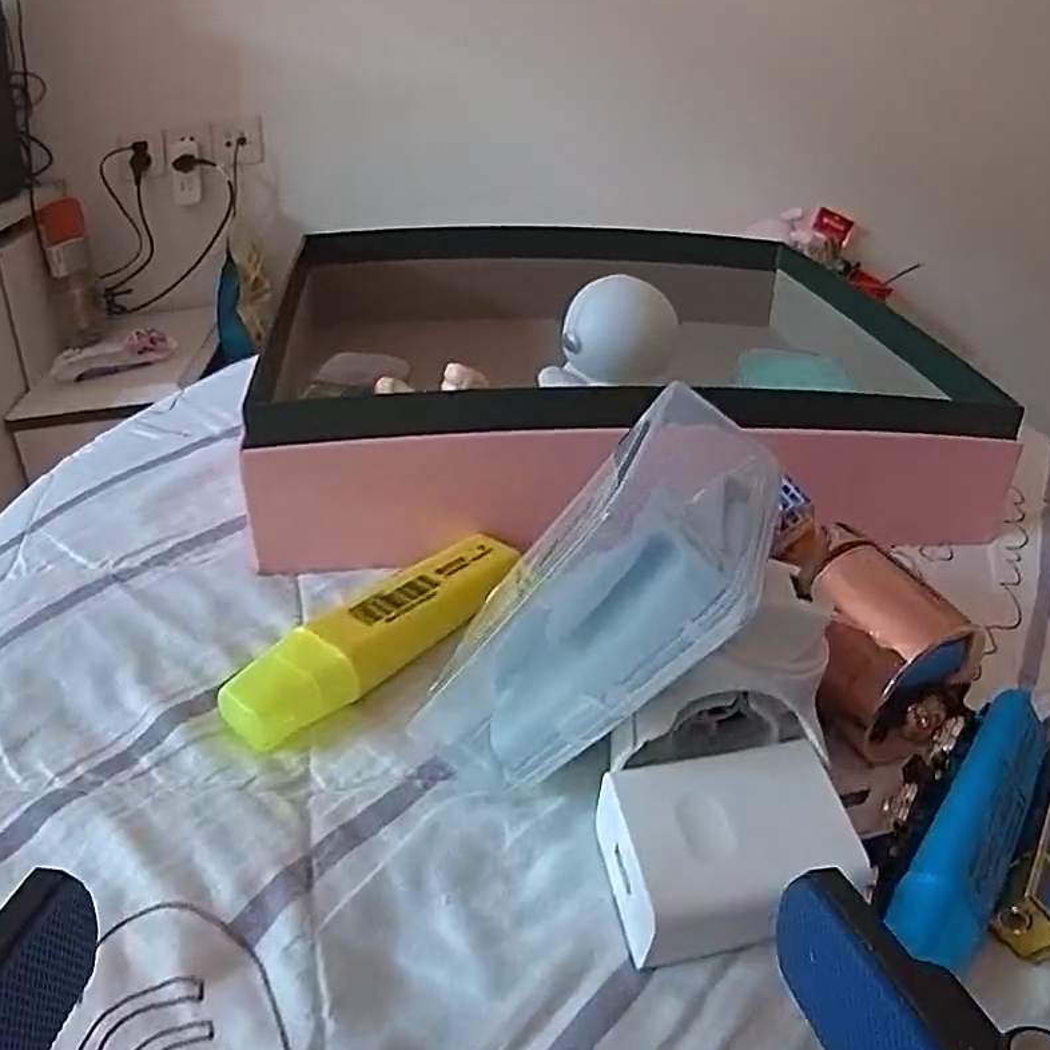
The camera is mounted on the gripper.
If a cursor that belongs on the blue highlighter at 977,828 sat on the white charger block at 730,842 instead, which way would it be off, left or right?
left
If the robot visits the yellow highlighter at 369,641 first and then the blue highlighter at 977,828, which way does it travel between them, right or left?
right
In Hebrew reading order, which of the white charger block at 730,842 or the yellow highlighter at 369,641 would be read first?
the white charger block
